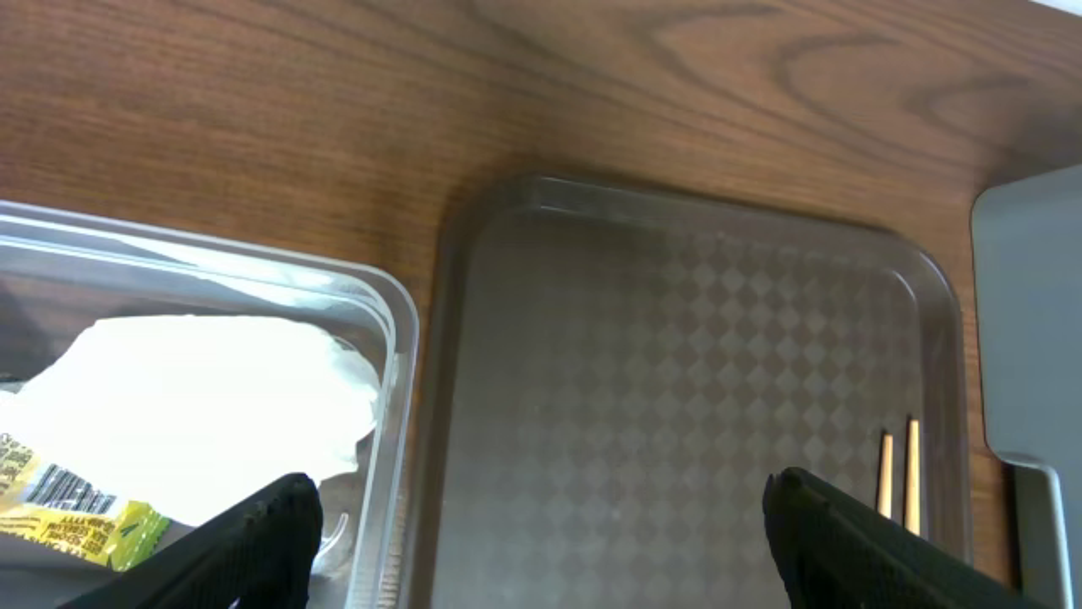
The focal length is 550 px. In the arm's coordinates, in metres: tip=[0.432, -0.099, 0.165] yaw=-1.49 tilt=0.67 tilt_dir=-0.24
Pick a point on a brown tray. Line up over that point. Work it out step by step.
Brown tray: at (688, 344)
Going straight down, the gripper lands at: (452, 438)
Gap right in the picture: about 0.120 m
Gap up in the picture: about 0.048 m
Picture right, in the arm's axes = (cos(yaw), sin(yaw)) = (cos(-1.49), sin(-1.49)) = (0.081, -0.997)
Picture up, in the arm's axes = (-sin(yaw), cos(yaw)) = (0.997, 0.081)
Move = gap right * picture right + gap up * picture up = 0.120 * (0.081, -0.997) + 0.048 * (0.997, 0.081) = (0.058, -0.116) m
Goal = tip + move = (0.432, -0.099) + (0.058, -0.116) = (0.490, -0.215) m
Length of the move = sqrt(0.058^2 + (-0.116)^2) = 0.130 m
Lined up to begin with (within 0.02 m)? 0.130 >= 0.02, so no
